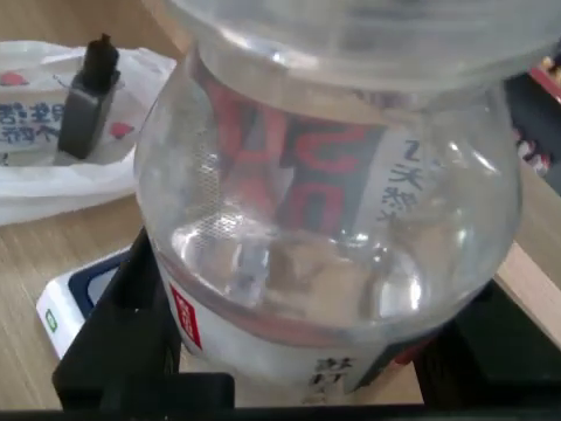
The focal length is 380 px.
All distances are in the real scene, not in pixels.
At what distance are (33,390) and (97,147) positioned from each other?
0.893 feet

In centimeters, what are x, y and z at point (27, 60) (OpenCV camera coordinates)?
(-29.2, -17.4, 41.1)

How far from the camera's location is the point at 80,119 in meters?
0.389

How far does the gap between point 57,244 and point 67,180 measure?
0.233 feet

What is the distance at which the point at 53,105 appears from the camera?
0.438 meters

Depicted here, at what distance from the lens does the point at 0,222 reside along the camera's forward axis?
334 mm

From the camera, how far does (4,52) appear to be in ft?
1.297

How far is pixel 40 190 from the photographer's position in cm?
32.0

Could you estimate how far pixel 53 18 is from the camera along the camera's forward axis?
520mm

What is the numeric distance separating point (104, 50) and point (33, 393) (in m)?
0.313

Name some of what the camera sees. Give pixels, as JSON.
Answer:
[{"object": "bottle", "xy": [332, 234]}]

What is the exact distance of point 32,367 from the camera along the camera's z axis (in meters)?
0.291

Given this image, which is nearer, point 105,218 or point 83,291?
point 83,291

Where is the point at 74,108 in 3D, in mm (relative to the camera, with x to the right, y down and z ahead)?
(-215, -107, 377)

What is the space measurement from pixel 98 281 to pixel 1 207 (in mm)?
120

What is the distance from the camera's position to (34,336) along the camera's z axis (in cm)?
30.2

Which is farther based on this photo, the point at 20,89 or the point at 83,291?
the point at 20,89
